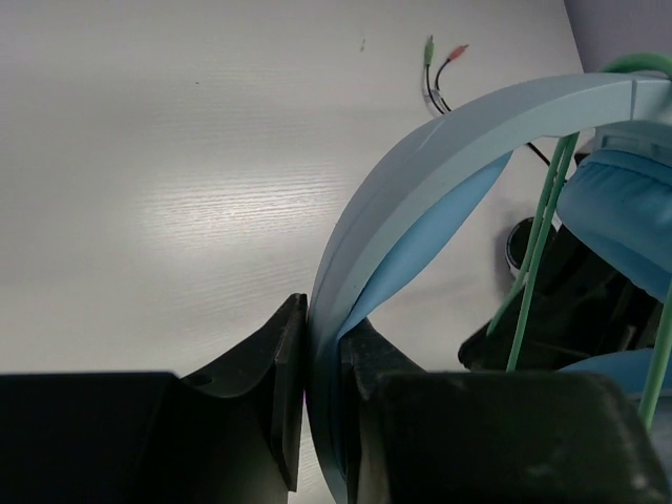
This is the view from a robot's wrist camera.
[INFO] viewer distance to the point at (x=192, y=252): 35.6cm.
[INFO] viewer distance to the point at (x=438, y=289): 47.4cm.
[INFO] viewer distance to the point at (x=86, y=46): 34.5cm.
[INFO] viewer distance to the point at (x=202, y=349): 34.6cm.
